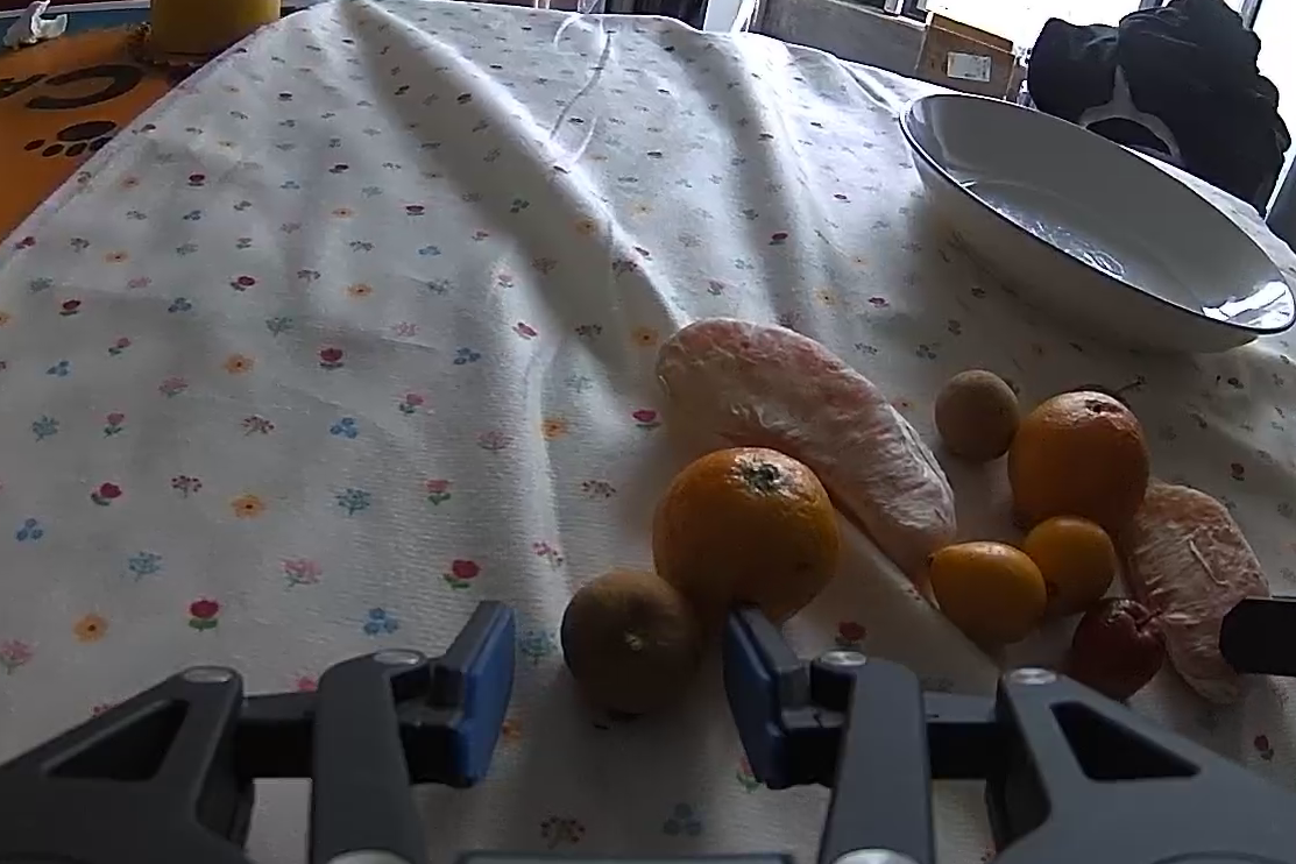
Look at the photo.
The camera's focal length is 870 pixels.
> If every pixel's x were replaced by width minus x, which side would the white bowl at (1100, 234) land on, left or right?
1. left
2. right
1
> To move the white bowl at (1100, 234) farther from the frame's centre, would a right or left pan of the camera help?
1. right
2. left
2
